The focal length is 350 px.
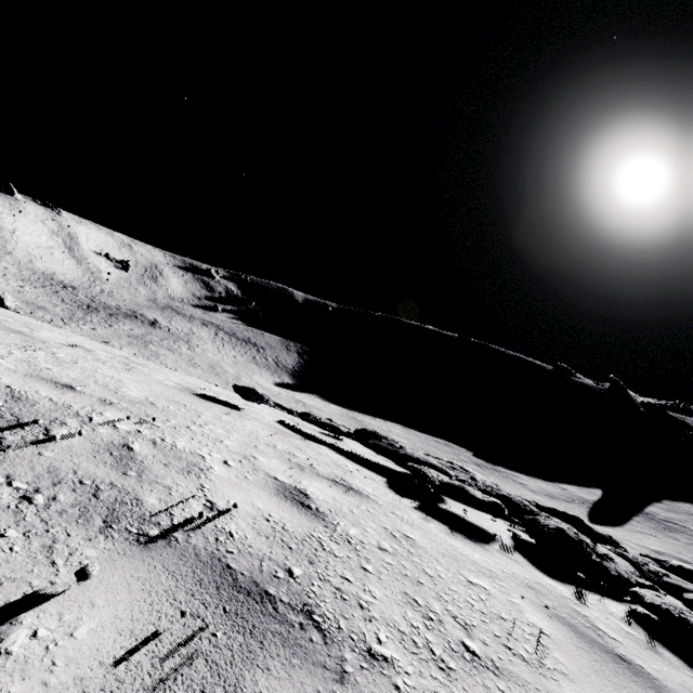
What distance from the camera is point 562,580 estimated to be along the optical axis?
11.5ft

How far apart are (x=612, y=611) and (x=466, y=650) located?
8.24 feet

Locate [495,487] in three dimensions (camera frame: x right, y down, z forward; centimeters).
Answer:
(308, 293, 718)

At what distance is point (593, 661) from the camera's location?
2.14 meters

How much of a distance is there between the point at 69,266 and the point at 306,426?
303 ft

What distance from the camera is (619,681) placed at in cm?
204

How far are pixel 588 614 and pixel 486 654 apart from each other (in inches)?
71.1

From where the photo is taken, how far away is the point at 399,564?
229 cm

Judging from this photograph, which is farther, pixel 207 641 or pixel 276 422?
pixel 276 422

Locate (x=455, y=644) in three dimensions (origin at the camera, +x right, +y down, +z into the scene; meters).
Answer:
(0.54, 1.48, 1.72)

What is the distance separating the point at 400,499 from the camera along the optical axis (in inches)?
163

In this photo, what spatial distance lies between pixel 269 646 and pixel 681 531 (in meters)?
58.4

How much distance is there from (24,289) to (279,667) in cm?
7300

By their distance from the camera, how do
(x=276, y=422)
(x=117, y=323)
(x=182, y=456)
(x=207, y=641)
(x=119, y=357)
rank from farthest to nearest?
(x=117, y=323) > (x=119, y=357) > (x=276, y=422) > (x=182, y=456) > (x=207, y=641)

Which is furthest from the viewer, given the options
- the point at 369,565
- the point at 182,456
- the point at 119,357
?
the point at 119,357

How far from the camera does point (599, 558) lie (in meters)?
4.08

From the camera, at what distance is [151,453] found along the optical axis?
7.82ft

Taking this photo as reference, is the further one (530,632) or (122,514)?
(530,632)

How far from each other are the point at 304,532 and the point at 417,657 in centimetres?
89

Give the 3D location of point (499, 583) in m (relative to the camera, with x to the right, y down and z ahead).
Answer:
(1.20, 1.85, 2.71)

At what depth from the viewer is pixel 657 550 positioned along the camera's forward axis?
32.3 meters

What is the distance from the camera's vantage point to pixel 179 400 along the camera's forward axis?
4.66m

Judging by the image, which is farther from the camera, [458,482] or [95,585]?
[458,482]
